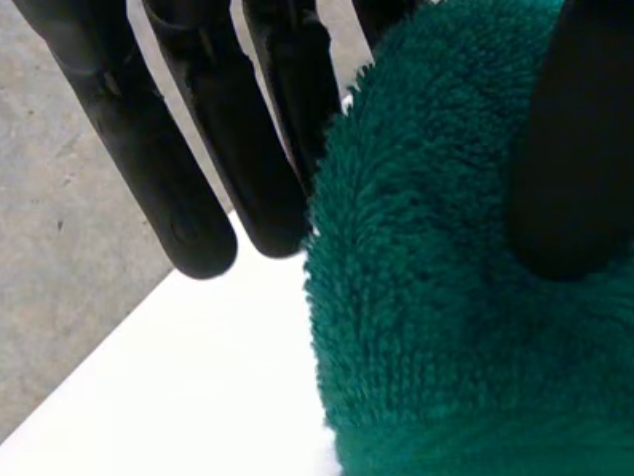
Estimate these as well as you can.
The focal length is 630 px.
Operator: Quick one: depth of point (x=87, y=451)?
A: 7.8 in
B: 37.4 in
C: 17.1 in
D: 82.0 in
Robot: C
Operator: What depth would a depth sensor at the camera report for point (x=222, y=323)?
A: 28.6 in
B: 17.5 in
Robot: B
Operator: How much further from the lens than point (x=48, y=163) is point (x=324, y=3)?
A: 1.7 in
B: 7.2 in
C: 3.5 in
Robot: C
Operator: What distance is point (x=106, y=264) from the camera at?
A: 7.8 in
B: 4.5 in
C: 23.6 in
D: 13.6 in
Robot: C
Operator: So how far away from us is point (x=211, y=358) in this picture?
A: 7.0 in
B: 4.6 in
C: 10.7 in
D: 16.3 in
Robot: D
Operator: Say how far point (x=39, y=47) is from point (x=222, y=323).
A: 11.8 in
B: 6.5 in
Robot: A
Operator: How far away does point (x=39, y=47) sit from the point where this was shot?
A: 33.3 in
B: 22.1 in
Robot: B
